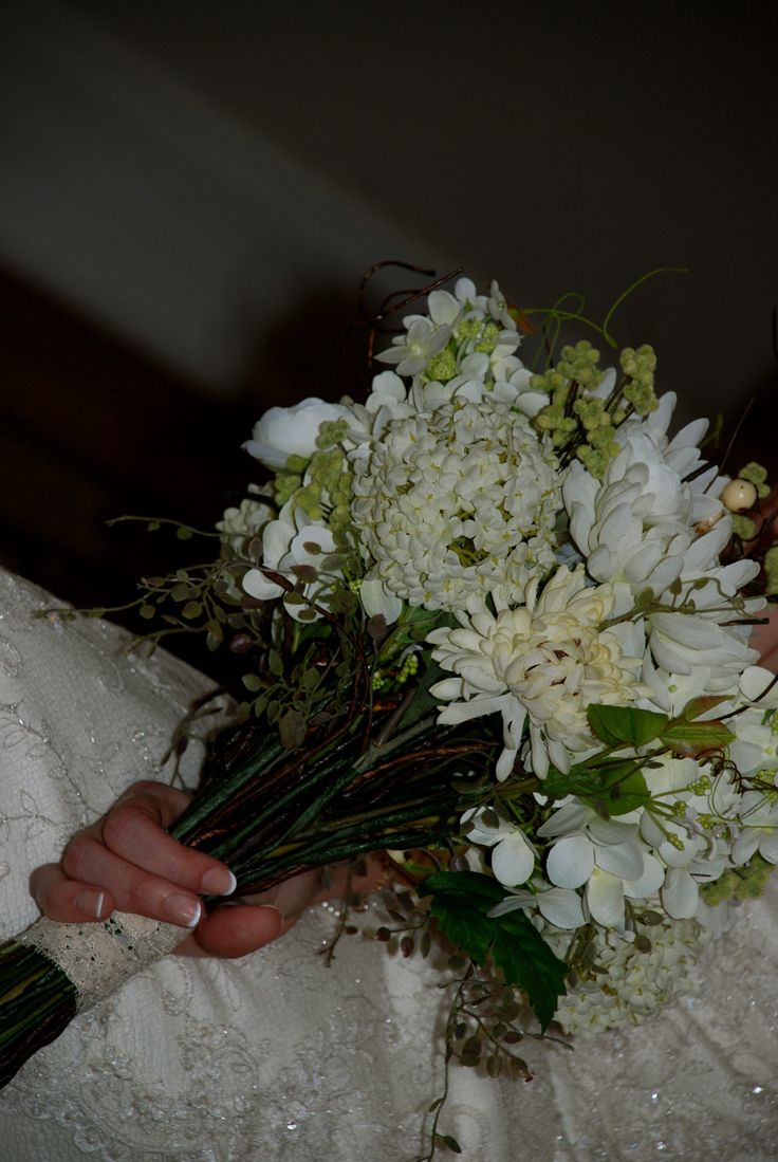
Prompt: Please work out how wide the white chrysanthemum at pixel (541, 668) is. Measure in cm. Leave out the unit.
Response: 9.1

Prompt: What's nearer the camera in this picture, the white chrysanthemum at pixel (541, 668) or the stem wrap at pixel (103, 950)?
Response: white chrysanthemum

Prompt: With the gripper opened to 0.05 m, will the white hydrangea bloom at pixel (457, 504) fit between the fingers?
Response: No

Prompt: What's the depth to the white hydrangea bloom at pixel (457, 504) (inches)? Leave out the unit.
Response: 27.9

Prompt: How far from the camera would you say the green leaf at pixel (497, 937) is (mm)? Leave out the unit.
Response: 763

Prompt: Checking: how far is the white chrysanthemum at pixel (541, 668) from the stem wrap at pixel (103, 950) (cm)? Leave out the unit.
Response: 27.7

